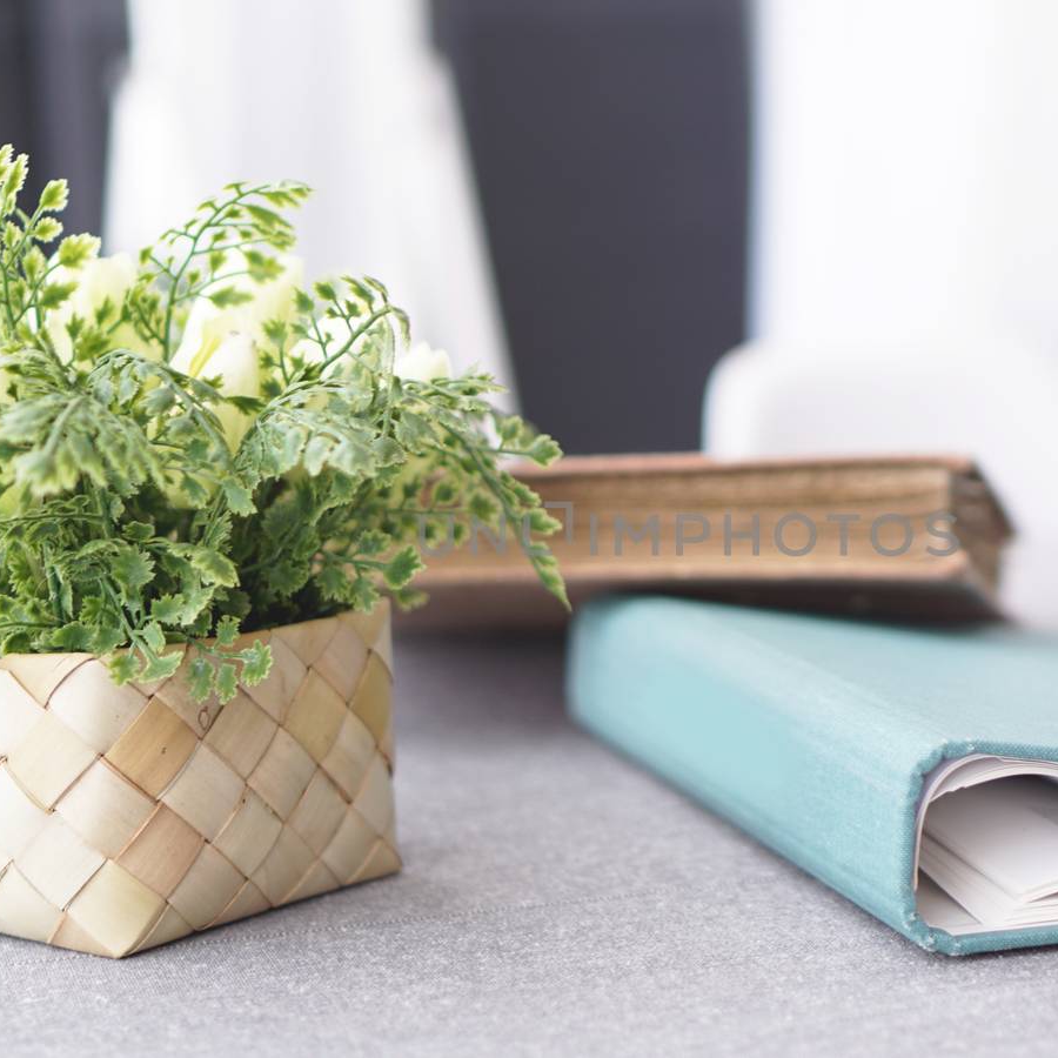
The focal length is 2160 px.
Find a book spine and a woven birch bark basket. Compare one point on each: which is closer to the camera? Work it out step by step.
Book spine: pixel (759, 742), depth ≈ 62.0 cm
Woven birch bark basket: pixel (111, 785), depth ≈ 53.8 cm
Compare the depths: 53.8 < 62.0
Closer: woven birch bark basket
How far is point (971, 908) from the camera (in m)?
0.550
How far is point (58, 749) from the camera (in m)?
0.537
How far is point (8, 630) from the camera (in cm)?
53.4
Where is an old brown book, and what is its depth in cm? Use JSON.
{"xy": [741, 538], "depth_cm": 74.8}
